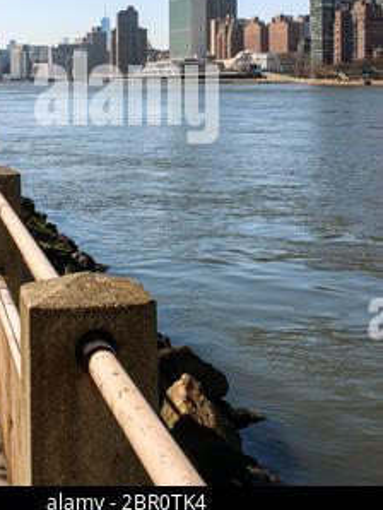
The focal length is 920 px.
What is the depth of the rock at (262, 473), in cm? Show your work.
Edge pixels: (244, 458), (279, 484)
True span ≈ 34.9 cm
Span in the image = √((279 - 244)² + (484 - 458)²) = 44 px
Distance = focal length · true span / span in the image = 920 · 34.9 / 44 = 729.7 cm
